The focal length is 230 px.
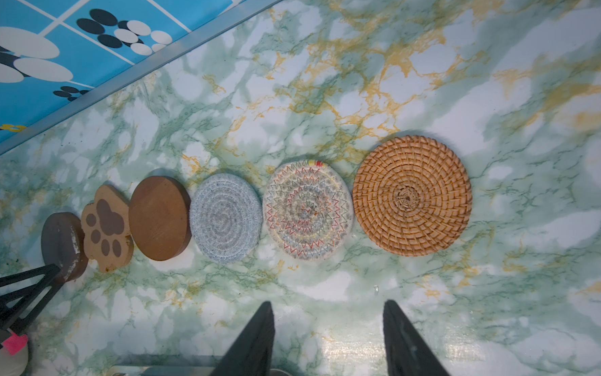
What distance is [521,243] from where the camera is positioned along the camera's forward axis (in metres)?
0.177

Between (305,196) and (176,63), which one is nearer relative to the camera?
(305,196)

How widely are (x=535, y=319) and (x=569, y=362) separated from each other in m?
0.038

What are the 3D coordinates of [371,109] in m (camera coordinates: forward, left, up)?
(0.219, -0.072, 0.072)

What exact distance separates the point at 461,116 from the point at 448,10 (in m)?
0.090

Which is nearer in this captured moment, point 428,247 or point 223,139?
point 428,247

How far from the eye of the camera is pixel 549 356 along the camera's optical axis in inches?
6.76

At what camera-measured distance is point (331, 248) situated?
23.1 cm

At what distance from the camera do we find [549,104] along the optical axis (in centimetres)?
16.6

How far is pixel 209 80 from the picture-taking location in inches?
11.58

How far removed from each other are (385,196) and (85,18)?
417mm

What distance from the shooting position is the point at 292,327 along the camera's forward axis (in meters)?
0.262

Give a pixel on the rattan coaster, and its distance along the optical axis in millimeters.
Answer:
(412, 195), 202 millimeters

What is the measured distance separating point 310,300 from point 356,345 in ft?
0.203

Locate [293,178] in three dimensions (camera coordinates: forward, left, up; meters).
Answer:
(0.247, 0.006, 0.010)

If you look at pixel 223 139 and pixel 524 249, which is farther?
pixel 223 139

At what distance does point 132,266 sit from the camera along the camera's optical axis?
1.188ft

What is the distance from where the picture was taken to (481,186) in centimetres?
18.6
